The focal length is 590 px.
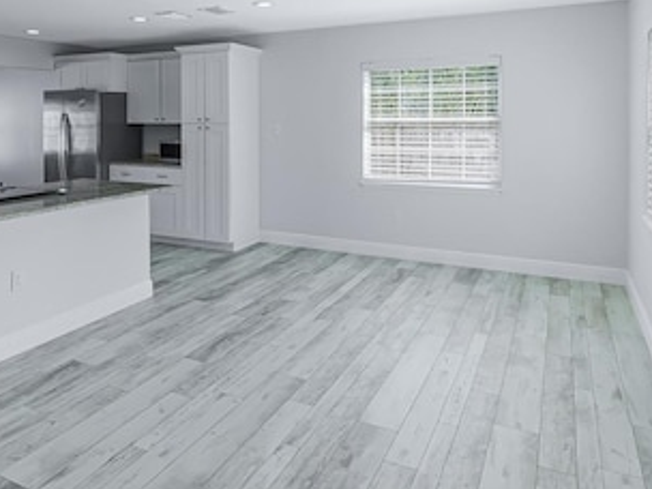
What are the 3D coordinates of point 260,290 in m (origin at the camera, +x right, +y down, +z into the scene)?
(-0.56, 0.36, 4.91)

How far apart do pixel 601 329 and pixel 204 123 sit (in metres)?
4.12

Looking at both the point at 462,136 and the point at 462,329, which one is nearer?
the point at 462,329

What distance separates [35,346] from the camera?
3.59 m

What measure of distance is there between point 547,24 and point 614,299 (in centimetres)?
235

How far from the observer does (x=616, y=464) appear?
102 inches

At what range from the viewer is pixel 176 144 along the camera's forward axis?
22.5 feet

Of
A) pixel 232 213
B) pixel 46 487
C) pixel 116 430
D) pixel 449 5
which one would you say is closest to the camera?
pixel 46 487

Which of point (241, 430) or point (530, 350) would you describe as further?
point (530, 350)

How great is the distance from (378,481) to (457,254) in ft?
11.9

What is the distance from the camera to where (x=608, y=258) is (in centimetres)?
527

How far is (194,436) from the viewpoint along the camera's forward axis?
2.68 m

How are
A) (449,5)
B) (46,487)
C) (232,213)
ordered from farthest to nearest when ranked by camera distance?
(232,213) > (449,5) > (46,487)

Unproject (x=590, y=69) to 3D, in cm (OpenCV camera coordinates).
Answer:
(222, -150, 503)

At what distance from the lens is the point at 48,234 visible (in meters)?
3.65

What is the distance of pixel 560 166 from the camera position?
5281 mm

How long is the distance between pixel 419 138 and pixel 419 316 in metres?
2.14

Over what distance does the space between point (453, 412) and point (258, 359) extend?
115 centimetres

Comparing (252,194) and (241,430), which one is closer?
(241,430)

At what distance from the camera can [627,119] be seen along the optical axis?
4938 mm

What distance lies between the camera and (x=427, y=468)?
8.30ft

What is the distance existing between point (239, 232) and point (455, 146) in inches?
95.3

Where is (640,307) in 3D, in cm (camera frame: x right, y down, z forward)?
(214, 40, 432)
